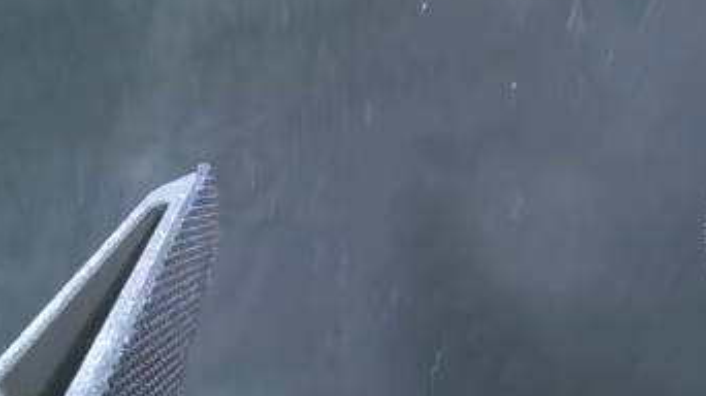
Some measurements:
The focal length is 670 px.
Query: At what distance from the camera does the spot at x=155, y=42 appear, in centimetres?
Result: I'd say 24 cm.
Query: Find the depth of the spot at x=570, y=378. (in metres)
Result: Looks like 0.19 m.
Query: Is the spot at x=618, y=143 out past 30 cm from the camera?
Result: No
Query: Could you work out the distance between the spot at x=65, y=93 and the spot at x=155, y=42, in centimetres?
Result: ~3 cm
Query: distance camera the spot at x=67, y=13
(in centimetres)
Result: 24 cm.
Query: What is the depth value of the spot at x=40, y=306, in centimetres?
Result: About 20 cm from the camera.
